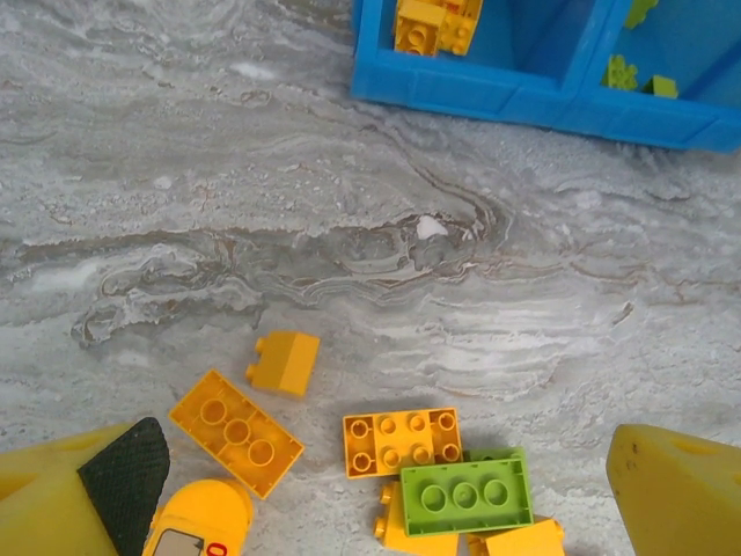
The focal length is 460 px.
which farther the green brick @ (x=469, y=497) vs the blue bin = the blue bin
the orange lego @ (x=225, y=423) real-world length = 63 millimeters
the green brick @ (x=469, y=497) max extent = 64 millimeters
